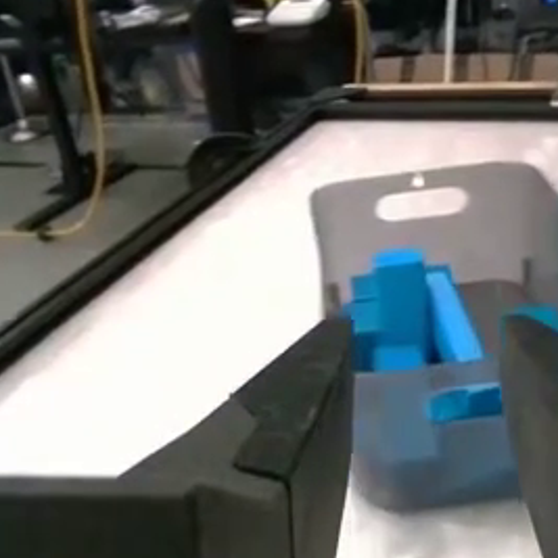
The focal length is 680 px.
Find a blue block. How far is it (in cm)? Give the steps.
Pixel: (400, 266)
Edges: (397, 249), (406, 343)
Size in the image = √((406 − 397)² + (343 − 249)²) = 94 px
Physical size ≈ 4.8 cm
Distance from the camera = focal length × physical size / size in the image = 680 × 4.8 / 94 = 34.7 cm
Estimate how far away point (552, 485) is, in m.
0.085
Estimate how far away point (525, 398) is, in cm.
9.3
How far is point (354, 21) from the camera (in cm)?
241.4
